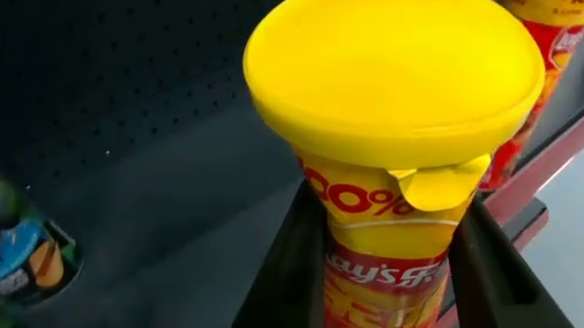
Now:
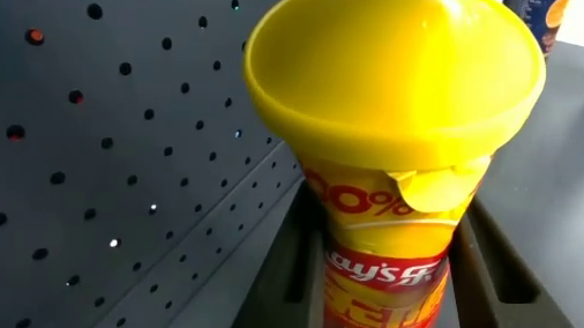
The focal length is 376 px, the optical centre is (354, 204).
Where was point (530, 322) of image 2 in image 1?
on the gripper
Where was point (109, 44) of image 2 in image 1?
out of view
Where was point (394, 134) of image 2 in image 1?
moved
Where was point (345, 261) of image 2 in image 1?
on the gripper
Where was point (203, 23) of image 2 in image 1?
out of view
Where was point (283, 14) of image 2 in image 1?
moved
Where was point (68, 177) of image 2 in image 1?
out of view
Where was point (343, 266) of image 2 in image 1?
on the gripper
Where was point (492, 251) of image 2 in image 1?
on the gripper
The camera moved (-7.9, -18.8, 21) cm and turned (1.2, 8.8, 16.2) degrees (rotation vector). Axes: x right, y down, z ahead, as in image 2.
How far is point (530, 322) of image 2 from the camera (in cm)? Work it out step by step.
Match in image 1: it moves with the camera, so can't triangulate
Estimated depth: about 7.2 cm
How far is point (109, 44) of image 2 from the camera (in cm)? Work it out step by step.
Match in image 1: out of view, so can't triangulate
Estimated depth: about 17.5 cm
